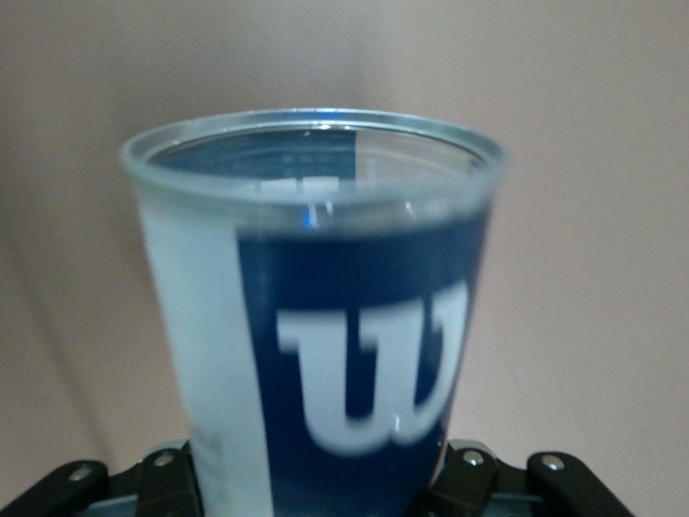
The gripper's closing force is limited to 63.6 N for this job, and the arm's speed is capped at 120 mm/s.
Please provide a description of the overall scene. A container with a clear rim and dark blue and pale printed sections stands in front of a plain beige background. Black gripper parts with metal screws are visible at the lower left and lower right. The image is somewhat blurry.
Pixel column 150, row 484 or pixel column 268, row 157: which one is farther away from the camera? Tell me briefly. Pixel column 268, row 157 is more distant.
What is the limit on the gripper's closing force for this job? 63.6 N
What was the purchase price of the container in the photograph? The photograph cannot show this.
Can you see whether the tennis can @ column 324, row 324 or pixel column 66, row 270 is farther from the camera? Tell me briefly. Probably pixel column 66, row 270.
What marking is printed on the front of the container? A large, pale, stylised letter resembling a "W" is printed on a dark blue panel.
Pixel column 458, row 459 vs pixel column 495, row 255, which is nearer the lens? Tell me briefly. Closer: pixel column 458, row 459
